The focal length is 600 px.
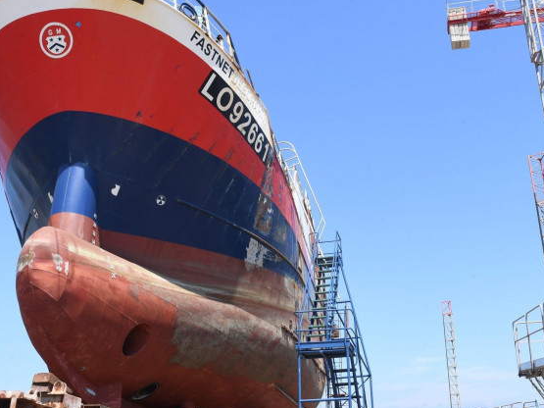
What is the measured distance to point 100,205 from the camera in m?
10.3

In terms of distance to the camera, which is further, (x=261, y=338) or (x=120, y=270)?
(x=261, y=338)

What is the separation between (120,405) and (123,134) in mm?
4371

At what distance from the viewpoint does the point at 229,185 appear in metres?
11.5

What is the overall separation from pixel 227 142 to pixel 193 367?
4.06 m

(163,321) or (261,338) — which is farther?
(261,338)

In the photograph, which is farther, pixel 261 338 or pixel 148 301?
pixel 261 338

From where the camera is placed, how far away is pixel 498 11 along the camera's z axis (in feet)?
97.9

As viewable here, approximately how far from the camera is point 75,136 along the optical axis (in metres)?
10.2

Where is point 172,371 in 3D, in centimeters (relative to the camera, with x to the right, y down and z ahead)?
(-166, 280, 1025)

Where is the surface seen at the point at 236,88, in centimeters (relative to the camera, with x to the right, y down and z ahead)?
(-67, -220, 1154)

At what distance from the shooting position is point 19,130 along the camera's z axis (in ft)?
35.5

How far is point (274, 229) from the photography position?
1328cm

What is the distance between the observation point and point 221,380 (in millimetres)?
11242

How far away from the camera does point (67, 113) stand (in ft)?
33.4

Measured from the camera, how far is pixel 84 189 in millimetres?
10072

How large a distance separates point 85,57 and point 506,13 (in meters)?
26.1

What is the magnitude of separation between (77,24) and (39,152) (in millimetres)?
2327

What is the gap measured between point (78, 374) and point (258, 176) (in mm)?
5038

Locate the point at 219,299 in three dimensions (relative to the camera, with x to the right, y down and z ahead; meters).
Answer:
(-0.97, 1.76, 11.21)

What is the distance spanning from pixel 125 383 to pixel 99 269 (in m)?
1.99
